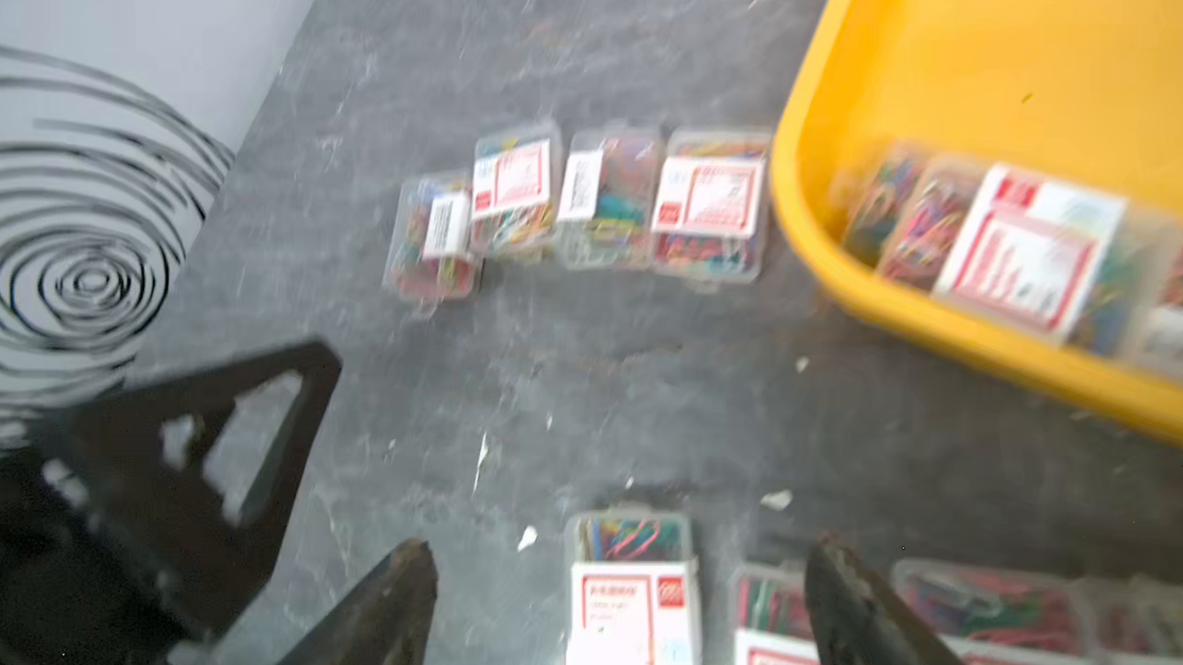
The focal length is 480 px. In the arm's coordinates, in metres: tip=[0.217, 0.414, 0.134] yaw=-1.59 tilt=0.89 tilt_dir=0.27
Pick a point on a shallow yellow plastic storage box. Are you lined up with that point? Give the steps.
Shallow yellow plastic storage box: pixel (1068, 20)
Going straight down, the gripper lands at: (719, 526)
Error right in the picture ≈ 0.169 m
Error up in the picture ≈ 0.196 m
Picture right, in the arm's axes = (cos(yaw), sin(yaw)) = (cos(-1.59), sin(-1.59)) = (-0.019, -1.000)
Picture up, in the arm's axes = (-sin(yaw), cos(yaw)) = (1.000, -0.019)
Move = error right × picture right + error up × picture up = 0.169 × (-0.019, -1.000) + 0.196 × (1.000, -0.019) = (0.193, -0.173) m
Target = tip + move = (0.217, 0.414) + (0.193, -0.173) = (0.410, 0.241) m
Length of the move = √(0.193² + (-0.173)²) = 0.259 m
Lined up (within 0.02 m)? 0.259 ≥ 0.02, so no
